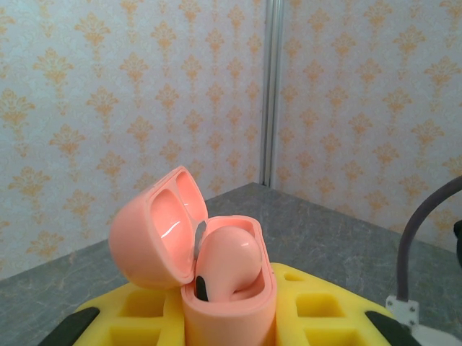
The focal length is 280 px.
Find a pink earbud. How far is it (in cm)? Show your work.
Location: (228, 264)
Edge pixels: (196, 264), (261, 264)
Size in the image = 261 - 196 = 65 px
True size ~ 1.6 cm
Depth = focal length * true size / size in the image = 280 * 1.6 / 65 = 6.9 cm
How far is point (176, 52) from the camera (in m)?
0.617
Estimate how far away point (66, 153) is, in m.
0.511
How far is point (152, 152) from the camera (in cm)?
63.6
